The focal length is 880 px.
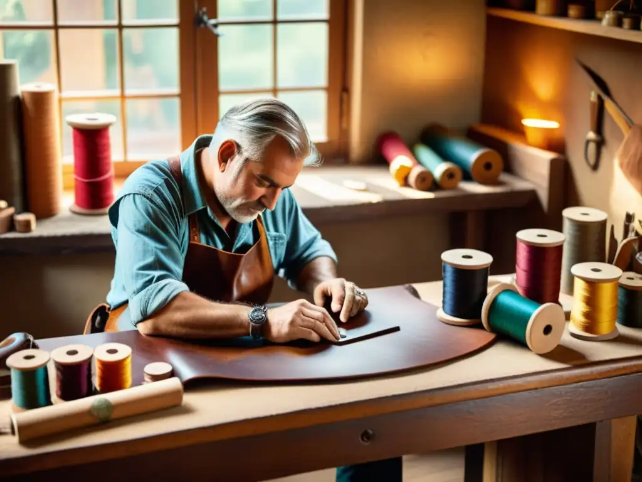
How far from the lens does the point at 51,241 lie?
11.9ft

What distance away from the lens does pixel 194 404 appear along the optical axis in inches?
93.5

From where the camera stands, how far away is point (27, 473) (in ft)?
6.95

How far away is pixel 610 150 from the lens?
382cm

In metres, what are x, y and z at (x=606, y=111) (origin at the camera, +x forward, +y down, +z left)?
(3.82, -0.56, -1.24)

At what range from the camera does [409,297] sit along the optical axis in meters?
3.14

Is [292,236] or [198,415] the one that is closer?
[198,415]

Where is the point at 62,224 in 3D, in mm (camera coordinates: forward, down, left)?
(3750, -71, 1104)

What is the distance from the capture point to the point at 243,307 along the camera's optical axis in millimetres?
2756

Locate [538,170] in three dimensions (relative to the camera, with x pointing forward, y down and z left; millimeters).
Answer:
(4223, -339, -1047)

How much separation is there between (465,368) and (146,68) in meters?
2.77

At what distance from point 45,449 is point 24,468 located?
0.06 metres

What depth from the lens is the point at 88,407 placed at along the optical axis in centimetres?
224

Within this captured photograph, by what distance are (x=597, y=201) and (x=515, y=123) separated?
77 centimetres

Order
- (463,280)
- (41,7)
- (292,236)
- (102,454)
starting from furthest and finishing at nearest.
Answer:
(41,7), (292,236), (463,280), (102,454)

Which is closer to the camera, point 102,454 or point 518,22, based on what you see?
point 102,454

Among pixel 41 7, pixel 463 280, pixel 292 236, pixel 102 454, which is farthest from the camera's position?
pixel 41 7

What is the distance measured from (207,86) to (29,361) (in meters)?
2.31

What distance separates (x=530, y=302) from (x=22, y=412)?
4.95ft

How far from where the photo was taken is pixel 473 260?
283cm

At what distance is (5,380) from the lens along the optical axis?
2.43 m

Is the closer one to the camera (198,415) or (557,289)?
(198,415)

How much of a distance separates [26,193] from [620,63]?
8.54ft
